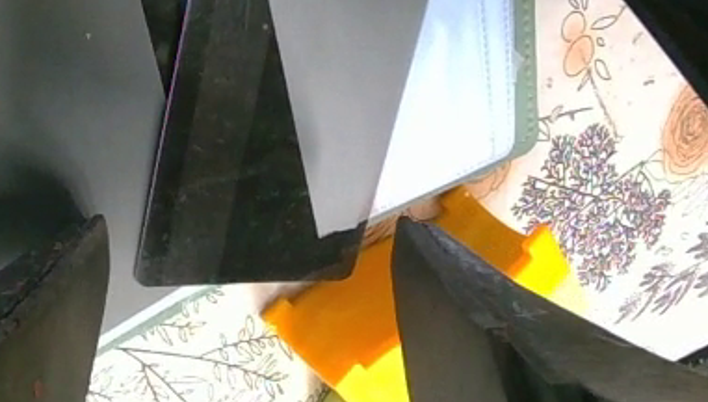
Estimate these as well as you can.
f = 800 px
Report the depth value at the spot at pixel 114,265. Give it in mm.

154 mm from the camera.

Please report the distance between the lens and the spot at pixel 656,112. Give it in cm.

27 cm, roughly.

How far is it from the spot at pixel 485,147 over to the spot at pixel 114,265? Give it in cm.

About 10 cm, straight-line.

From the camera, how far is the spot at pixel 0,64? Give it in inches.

About 5 in.

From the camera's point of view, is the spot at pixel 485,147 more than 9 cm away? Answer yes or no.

yes

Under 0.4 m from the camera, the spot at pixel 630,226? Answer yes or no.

yes

